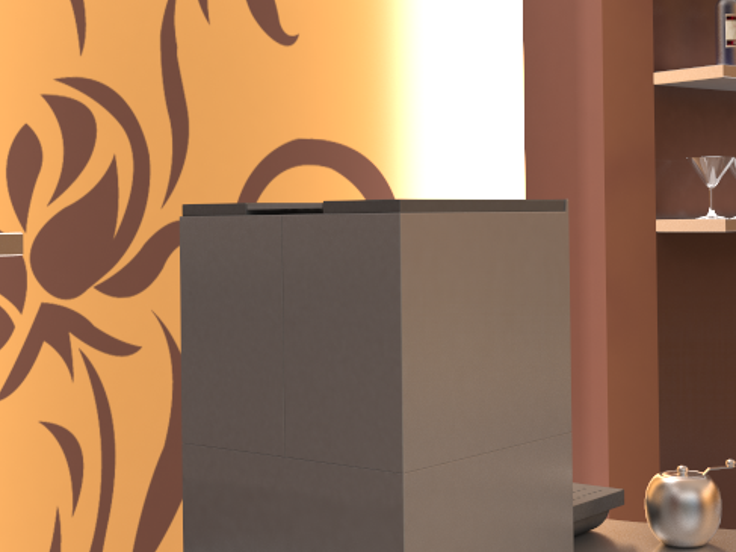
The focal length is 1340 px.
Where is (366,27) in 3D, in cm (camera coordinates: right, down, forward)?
(0, -75, 402)

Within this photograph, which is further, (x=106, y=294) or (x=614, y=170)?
(x=614, y=170)

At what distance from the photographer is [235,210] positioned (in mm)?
1214

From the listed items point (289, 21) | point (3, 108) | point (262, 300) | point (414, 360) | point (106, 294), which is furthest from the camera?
point (289, 21)

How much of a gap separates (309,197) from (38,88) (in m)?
0.90

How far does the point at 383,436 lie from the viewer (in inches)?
43.4

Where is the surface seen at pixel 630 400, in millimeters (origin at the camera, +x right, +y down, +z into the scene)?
(768, 362, 3890)

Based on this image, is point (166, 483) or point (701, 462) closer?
point (166, 483)

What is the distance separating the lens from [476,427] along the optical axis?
116 cm

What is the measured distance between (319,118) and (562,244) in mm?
2691

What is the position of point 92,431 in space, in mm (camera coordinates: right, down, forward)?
(-675, 381, 3397)

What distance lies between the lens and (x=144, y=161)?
3.48 metres

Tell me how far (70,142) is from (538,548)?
2.34m

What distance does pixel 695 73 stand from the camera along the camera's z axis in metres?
3.64

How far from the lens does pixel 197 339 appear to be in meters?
1.25

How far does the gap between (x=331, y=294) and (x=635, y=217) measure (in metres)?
2.83

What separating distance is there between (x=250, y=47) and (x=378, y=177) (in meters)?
0.60

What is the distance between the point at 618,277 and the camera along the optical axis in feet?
12.8

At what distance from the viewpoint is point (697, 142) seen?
3.88 meters

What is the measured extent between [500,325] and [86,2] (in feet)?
7.94

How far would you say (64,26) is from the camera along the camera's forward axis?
3307 mm

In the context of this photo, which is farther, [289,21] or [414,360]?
[289,21]

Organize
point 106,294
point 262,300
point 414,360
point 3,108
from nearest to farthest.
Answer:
point 414,360 → point 262,300 → point 3,108 → point 106,294
